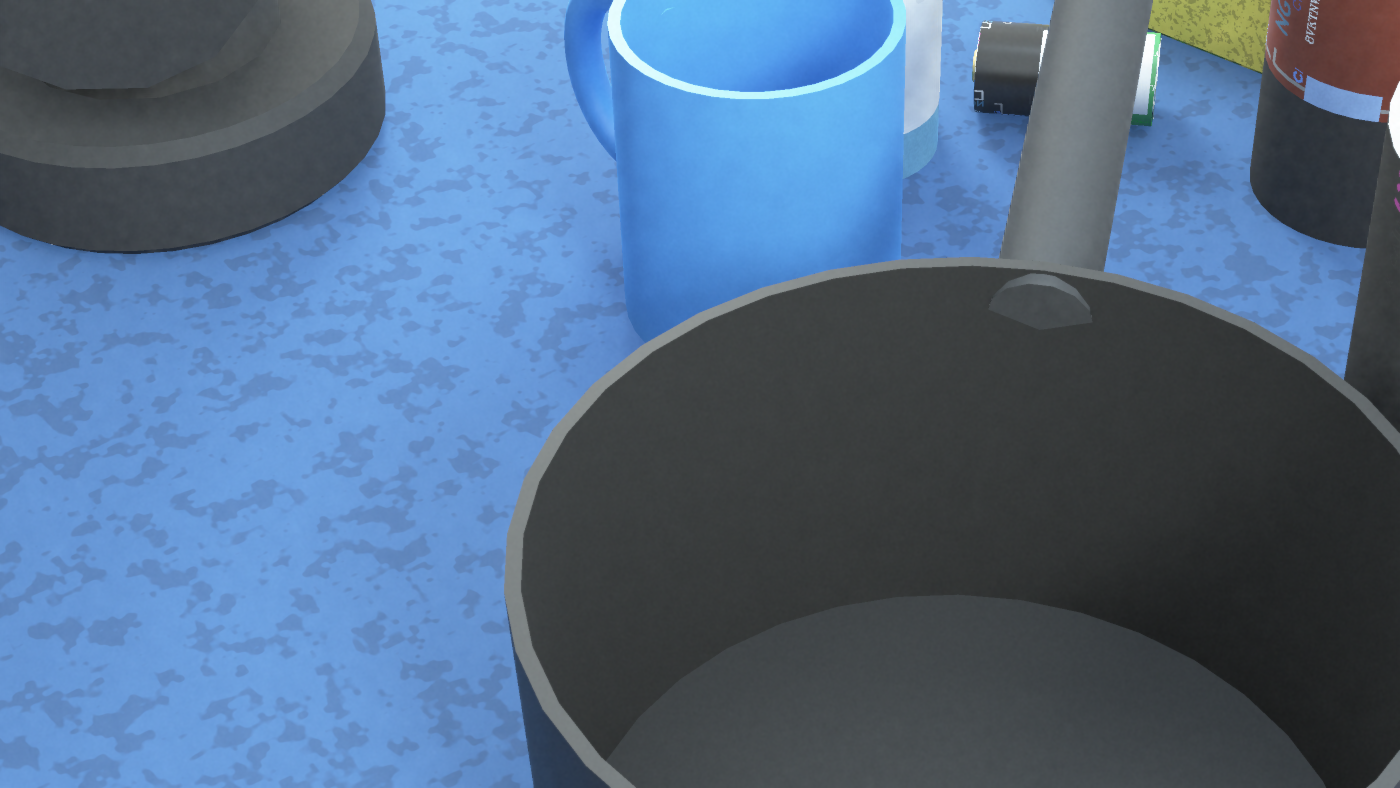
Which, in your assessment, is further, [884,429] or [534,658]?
[884,429]

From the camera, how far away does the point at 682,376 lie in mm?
512

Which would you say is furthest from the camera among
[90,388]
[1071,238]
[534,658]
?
[90,388]

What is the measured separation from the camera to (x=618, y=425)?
0.502 m

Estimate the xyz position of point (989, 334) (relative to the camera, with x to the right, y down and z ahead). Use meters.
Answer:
(0.060, -0.012, 0.530)

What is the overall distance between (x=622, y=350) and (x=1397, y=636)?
9.24 inches

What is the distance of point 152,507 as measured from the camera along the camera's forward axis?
614 mm

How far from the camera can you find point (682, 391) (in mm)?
514

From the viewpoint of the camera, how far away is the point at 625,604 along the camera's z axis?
529 mm

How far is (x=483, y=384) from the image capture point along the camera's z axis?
25.39 inches

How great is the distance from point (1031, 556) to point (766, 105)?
0.392 feet

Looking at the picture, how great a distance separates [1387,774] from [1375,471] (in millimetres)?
85

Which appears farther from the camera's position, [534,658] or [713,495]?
[713,495]

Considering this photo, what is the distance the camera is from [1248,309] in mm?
658

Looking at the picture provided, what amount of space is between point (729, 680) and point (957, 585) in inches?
2.25

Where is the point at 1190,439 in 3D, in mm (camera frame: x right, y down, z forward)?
(101, 9, 526)

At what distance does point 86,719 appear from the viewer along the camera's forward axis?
561mm

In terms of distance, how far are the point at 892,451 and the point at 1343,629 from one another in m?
0.102

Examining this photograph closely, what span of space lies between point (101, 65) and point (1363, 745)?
1.179ft

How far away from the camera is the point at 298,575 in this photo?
23.39 inches

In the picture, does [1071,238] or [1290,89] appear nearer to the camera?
[1071,238]

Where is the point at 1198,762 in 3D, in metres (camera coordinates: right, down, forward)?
(0.104, 0.077, 0.536)

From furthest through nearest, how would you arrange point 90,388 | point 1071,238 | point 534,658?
point 90,388 > point 1071,238 > point 534,658
